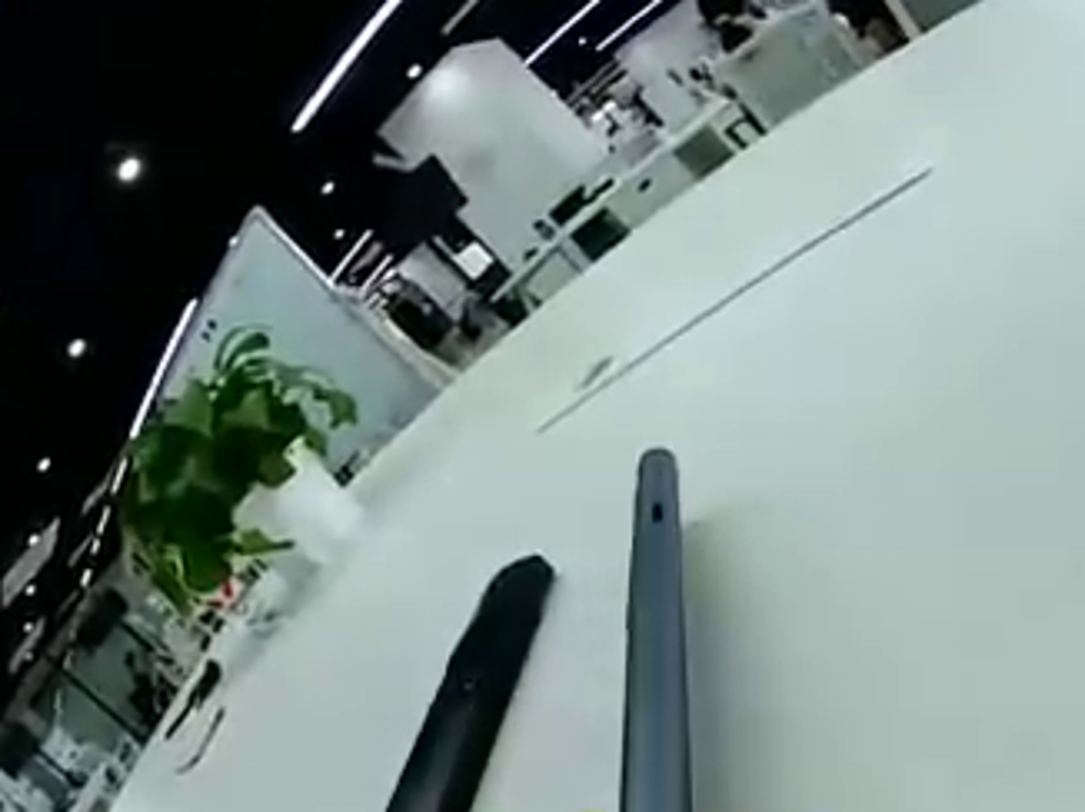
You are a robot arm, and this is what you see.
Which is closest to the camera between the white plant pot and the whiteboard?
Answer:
the white plant pot
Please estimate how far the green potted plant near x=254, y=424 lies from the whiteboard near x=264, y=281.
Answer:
38.3 in
